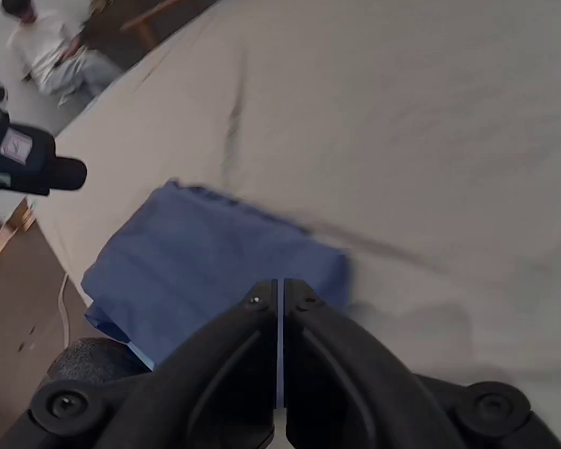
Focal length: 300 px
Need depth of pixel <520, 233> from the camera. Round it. 20 centimetres.
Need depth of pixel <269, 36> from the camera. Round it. 60 centimetres.
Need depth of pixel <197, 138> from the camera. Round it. 44 centimetres.
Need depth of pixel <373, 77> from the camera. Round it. 38 centimetres.
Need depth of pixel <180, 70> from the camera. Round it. 67 centimetres.
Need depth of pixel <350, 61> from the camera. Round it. 42 centimetres.
